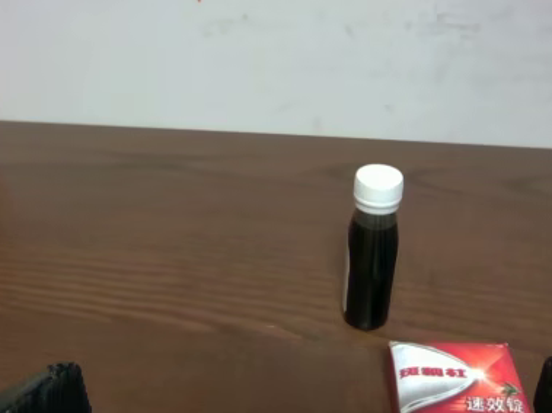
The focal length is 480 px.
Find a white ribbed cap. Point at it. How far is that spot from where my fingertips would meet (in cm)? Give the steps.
Where the fingertips would meet: at (295, 383), depth ≈ 9.5 cm
White ribbed cap: at (379, 179), depth ≈ 28.8 cm
Ahead = object depth − fingertip depth = 28.8 − 9.5 = 19.3 cm
Right of the fingertips ≈ 4.9 cm
Down from the fingertips ≈ -5.6 cm
Total distance = √(ahead² + right² + down²) = √(19.3² + 4.9² + (-5.6)²) = 20.7 cm
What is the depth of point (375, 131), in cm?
61.3
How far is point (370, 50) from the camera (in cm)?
55.8
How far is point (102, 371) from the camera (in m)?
0.30
